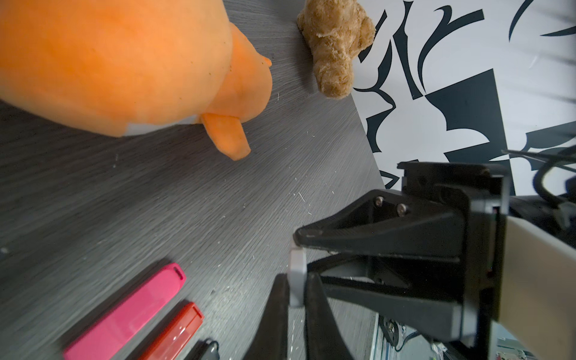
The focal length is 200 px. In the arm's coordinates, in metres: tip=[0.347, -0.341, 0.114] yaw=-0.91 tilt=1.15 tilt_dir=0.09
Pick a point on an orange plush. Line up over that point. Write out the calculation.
Orange plush: pixel (115, 68)
Going straight down, the gripper lands at: (194, 279)
Offset right in the image ~ -0.084 m
Offset up in the image ~ 0.071 m
Image right, in the arm's axes = (cos(yaw), sin(yaw)) = (cos(-0.91), sin(-0.91)) = (0.614, -0.790)
Image up, in the arm's axes = (-sin(yaw), cos(yaw)) = (0.790, 0.614)
Move = offset right * image right + offset up * image up = -0.084 * (0.614, -0.790) + 0.071 * (0.790, 0.614) = (0.005, 0.110) m
Target = tip + move = (0.347, -0.341) + (0.005, 0.110) = (0.352, -0.231) m
Distance to move = sqrt(0.005**2 + 0.110**2) = 0.110 m
Lined up already (within 0.02 m)? 0.110 >= 0.02, so no
